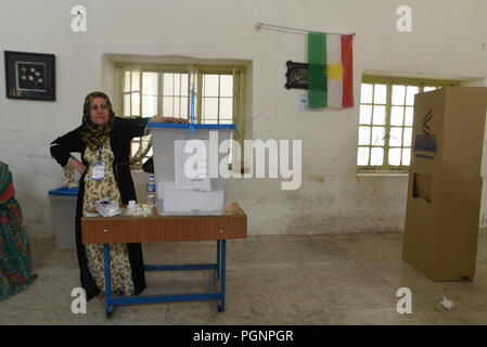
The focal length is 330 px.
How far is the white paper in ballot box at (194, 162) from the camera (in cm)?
198.7
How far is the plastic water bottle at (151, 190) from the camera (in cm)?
239.5
